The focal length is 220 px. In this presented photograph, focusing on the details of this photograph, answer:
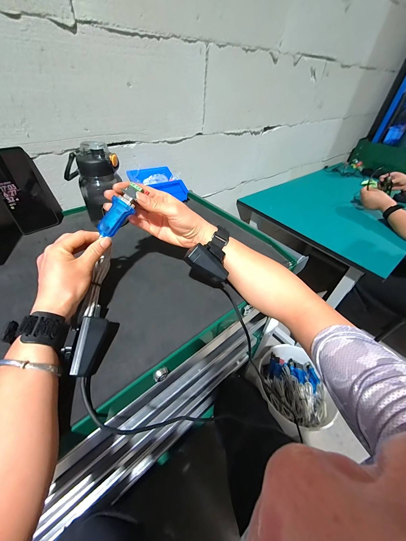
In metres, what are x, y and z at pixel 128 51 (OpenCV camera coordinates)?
(-0.157, -0.461, 0.461)

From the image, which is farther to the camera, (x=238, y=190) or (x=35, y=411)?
(x=238, y=190)

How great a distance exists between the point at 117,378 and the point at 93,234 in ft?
0.65

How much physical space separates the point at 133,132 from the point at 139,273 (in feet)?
1.28

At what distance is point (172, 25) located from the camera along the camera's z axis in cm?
48.6

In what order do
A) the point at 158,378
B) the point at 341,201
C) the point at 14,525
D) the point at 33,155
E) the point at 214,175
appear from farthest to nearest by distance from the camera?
the point at 341,201 > the point at 214,175 > the point at 33,155 > the point at 158,378 > the point at 14,525

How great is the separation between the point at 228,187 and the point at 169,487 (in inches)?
47.17

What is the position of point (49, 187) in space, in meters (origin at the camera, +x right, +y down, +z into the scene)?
(-0.353, -0.190, 0.503)

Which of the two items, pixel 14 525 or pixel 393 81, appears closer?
pixel 14 525

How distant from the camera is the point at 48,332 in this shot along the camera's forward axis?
0.759ft

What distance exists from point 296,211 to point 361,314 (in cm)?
70.9

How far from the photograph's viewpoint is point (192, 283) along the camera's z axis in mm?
400

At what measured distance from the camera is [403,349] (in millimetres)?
1334

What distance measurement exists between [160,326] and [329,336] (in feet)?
0.78

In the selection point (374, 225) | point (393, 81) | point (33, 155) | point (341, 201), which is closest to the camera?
point (33, 155)

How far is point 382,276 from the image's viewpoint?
65.4cm

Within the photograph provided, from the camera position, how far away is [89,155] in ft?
1.43

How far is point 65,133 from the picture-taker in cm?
47.0

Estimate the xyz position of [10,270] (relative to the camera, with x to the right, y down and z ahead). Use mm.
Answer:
(-355, 0, 405)

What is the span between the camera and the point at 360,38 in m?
0.94

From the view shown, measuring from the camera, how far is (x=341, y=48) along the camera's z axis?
2.961 ft

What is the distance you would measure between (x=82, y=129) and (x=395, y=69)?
6.059ft

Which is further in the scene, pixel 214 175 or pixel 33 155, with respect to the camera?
pixel 214 175
